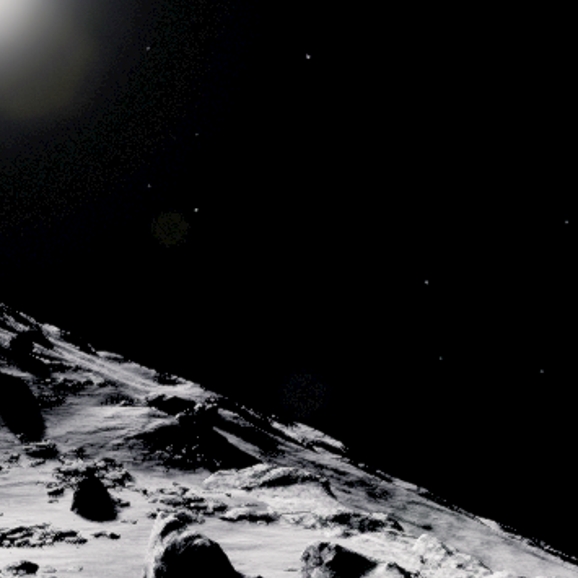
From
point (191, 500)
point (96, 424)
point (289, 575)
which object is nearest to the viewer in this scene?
point (289, 575)

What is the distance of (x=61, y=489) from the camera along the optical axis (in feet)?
109

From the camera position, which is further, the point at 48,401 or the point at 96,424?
the point at 48,401

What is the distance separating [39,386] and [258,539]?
42555 millimetres

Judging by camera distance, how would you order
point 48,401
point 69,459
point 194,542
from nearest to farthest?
point 194,542 → point 69,459 → point 48,401

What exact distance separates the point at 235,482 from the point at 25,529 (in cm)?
1924

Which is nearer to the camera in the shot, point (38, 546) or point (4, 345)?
point (38, 546)

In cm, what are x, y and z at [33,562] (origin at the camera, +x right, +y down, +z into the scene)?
(-878, 951, 1655)

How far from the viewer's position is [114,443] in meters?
45.4

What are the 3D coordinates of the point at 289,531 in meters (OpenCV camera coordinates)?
(-0.19, 13.69, 28.56)

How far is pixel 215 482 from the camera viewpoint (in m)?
40.3

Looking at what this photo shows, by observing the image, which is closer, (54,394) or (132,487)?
(132,487)

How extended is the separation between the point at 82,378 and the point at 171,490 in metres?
37.2

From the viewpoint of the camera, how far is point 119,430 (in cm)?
4828

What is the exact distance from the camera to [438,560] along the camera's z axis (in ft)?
82.8

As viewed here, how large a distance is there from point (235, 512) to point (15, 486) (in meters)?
16.1

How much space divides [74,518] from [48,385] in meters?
36.3

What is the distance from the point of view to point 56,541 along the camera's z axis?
887 inches

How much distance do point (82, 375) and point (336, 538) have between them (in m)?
49.6

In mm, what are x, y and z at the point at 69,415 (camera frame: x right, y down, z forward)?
(-23084, 13730, 51361)

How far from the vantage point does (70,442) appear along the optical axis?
44795mm

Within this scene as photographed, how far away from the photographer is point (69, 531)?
23.2 metres

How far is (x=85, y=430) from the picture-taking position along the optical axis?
155 feet
